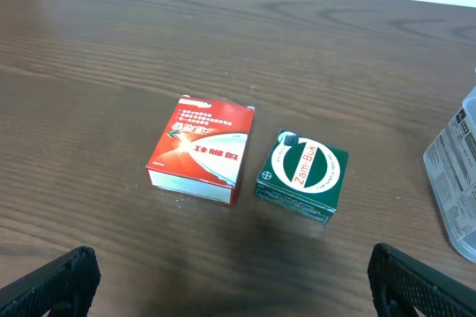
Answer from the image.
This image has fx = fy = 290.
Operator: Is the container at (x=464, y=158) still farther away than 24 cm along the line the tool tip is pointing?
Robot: No
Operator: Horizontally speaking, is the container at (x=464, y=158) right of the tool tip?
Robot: Yes
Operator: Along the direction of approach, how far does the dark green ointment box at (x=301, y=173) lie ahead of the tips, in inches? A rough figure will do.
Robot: 5
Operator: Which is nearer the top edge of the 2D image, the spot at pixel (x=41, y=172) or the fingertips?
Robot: The spot at pixel (x=41, y=172)
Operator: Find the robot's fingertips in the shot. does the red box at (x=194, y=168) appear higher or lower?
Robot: Higher
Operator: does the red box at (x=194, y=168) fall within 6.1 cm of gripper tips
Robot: No
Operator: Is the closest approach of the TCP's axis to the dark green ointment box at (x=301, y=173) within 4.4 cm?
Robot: No
